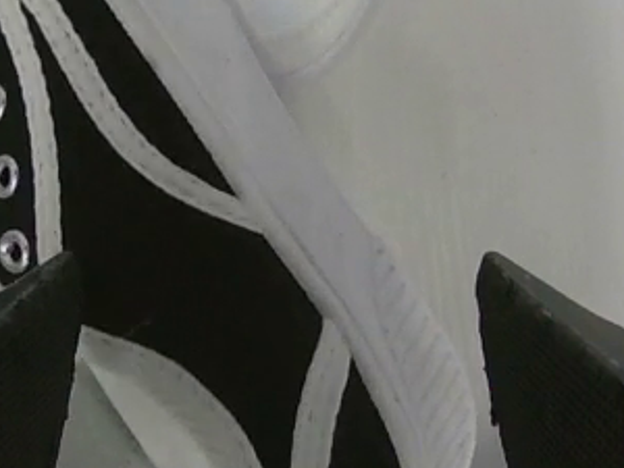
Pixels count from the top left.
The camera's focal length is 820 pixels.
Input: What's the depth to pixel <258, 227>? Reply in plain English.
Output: The distance between the lens and pixel <258, 227> is 6.2 inches.
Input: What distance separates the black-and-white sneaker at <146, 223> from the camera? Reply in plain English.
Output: The black-and-white sneaker at <146, 223> is at a depth of 5.9 inches.
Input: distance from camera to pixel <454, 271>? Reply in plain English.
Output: Relative to the camera, pixel <454, 271> sits at a depth of 10.3 inches.
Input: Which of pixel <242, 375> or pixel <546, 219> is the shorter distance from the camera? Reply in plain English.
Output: Between pixel <242, 375> and pixel <546, 219>, the lens is nearest to pixel <242, 375>.
